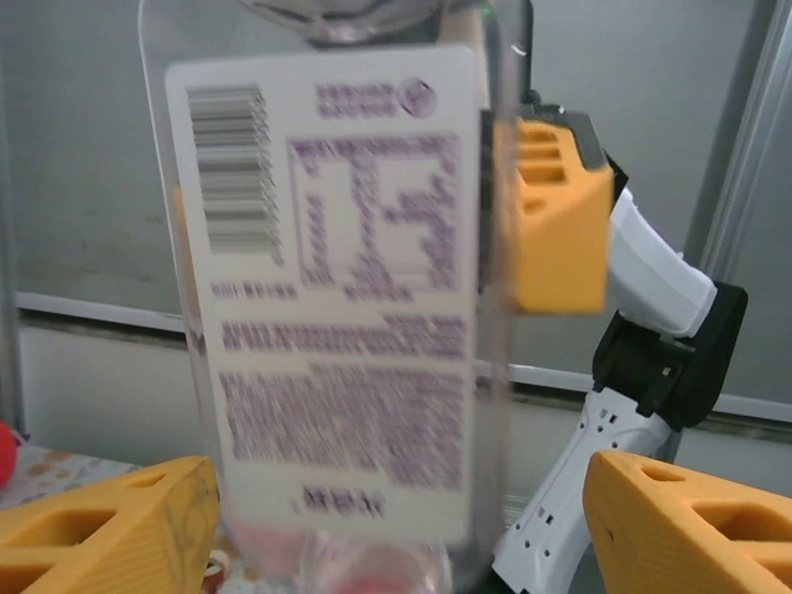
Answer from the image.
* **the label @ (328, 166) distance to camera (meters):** 0.083
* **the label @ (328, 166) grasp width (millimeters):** 52
